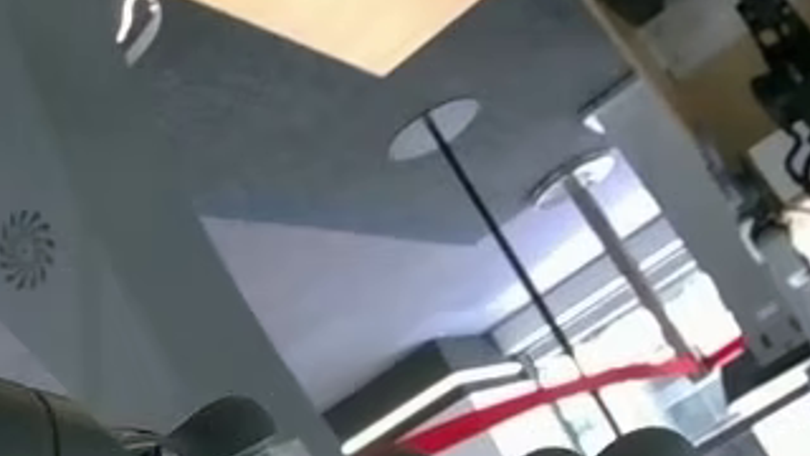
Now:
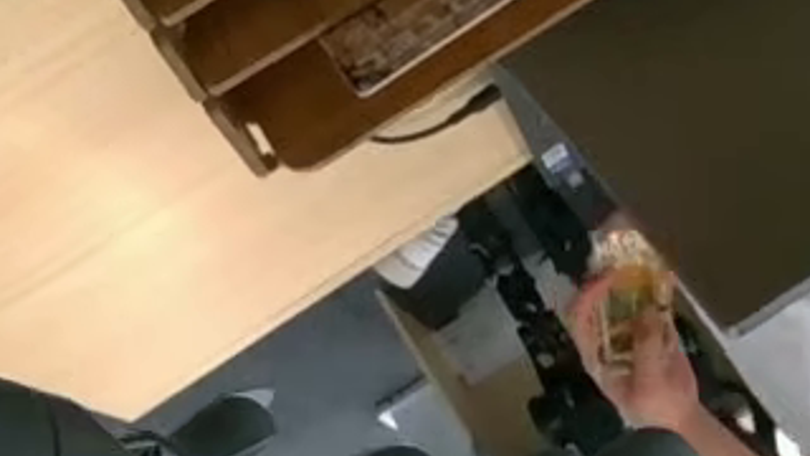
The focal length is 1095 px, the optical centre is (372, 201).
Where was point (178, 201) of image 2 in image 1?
out of view
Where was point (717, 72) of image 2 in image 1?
out of view
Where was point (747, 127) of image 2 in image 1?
out of view
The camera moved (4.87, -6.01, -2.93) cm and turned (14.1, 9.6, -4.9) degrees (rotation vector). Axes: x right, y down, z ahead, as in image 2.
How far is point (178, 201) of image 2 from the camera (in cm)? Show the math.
Same point in image 1: out of view, so can't triangulate
Depth by eye ≈ 56.8 cm
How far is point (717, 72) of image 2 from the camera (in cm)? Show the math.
Same point in image 1: out of view, so can't triangulate
Depth by eye ≈ 42.3 cm
